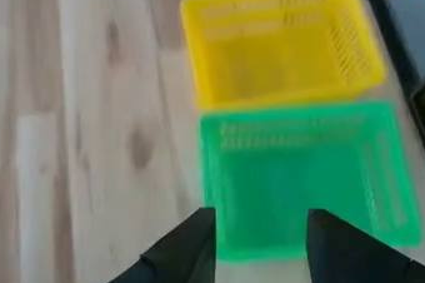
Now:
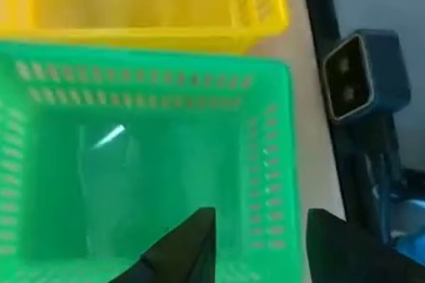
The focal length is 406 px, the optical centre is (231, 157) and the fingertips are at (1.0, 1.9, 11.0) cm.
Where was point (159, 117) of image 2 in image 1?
[303, 149]
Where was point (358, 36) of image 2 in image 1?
out of view
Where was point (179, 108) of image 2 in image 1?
[315, 141]
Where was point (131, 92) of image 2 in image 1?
[284, 134]
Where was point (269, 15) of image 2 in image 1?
[369, 73]
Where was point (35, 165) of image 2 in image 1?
[229, 189]
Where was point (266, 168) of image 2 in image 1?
[382, 178]
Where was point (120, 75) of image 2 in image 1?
[277, 125]
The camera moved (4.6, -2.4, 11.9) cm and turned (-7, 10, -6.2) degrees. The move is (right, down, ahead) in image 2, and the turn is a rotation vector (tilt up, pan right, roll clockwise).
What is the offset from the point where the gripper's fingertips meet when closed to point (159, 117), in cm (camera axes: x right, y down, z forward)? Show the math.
Same point in image 1: (303, 149)
Lens distortion: small
Without the rotation = (303, 149) rotated by (7, -10, 6.2) degrees = (235, 103)
Shift in x = 235 - 159 = 76 px
Pixels from centre = 235 - 231 = 4 px
Depth = (focal length · move right - pixels from centre · move ahead) / shift = (406 · 4.6 - 4 · 11.9) / 76 = (1867.6 - 47.6) / 76 = 1820 / 76 = 23.9 cm
Right of the camera = (x - centre x) · depth / focal length = (159 - 231) · 23.9 / 406 = -4.2 cm
Down from the camera = (y - centre y) · depth / focal length = (117 - 157) · 23.9 / 406 = -2.4 cm
Offset = (right, down, depth) - fingertips = (-4.2, -2.4, 23.9) - (1.0, 1.9, 11.0) = (-5.2, -4.3, 12.9) cm
Between the fingers? no
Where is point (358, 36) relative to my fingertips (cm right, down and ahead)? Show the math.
Same point in image 1: out of view, so can't triangulate
Depth by eye ≈ 23.0 cm
Right of the camera = (x - centre x) · depth / focal length = (358 - 231) · 23.0 / 406 = 7.2 cm
Down from the camera = (y - centre y) · depth / focal length = (36 - 157) · 23.0 / 406 = -6.9 cm
Offset = (right, down, depth) - fingertips = (7.2, -6.9, 23.0) - (1.0, 1.9, 11.0) = (6.2, -8.8, 12.0) cm
Between the fingers? no
